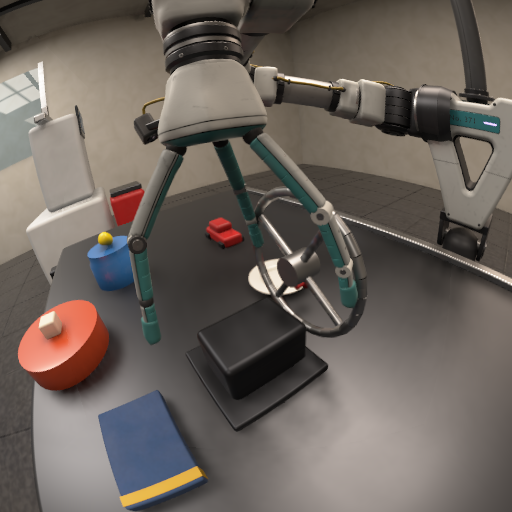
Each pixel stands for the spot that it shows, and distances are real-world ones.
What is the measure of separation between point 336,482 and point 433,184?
17.084 ft

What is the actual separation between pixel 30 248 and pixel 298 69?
7.557 meters

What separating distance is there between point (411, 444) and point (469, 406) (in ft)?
0.316

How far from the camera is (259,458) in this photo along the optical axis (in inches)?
7.66

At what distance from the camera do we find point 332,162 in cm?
576.8

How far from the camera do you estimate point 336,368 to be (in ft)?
0.932

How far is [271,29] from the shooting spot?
0.171 metres

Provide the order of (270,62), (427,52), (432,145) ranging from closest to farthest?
(432,145)
(427,52)
(270,62)

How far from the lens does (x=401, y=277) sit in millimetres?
426

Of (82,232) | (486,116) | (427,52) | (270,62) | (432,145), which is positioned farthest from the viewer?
(270,62)

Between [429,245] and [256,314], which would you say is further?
[429,245]

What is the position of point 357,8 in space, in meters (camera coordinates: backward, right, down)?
(-3.058, 2.160, -5.267)

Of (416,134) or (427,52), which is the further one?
(427,52)

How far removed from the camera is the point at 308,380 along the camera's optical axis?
0.869ft

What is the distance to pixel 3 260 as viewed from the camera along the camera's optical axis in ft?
10.268

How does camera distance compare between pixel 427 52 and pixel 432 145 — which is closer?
pixel 432 145

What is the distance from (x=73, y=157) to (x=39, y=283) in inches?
65.28

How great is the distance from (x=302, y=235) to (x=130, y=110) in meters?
4.877

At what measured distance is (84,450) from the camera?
0.607 ft

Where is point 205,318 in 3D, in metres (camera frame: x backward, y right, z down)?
(-0.398, -0.084, 0.104)

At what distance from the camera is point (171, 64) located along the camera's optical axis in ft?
0.423

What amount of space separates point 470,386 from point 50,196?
9.576 feet

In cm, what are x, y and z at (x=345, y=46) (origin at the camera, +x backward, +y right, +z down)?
(-386.5, 198.6, -464.8)
